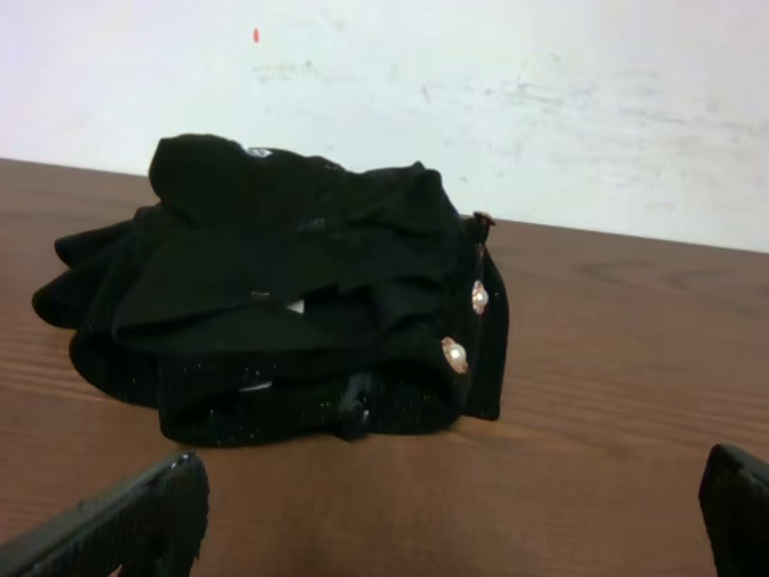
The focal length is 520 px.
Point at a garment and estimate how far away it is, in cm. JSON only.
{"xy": [265, 305], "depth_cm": 29.9}
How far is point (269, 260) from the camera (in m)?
0.323
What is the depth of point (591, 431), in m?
0.345
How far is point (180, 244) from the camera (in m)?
0.320
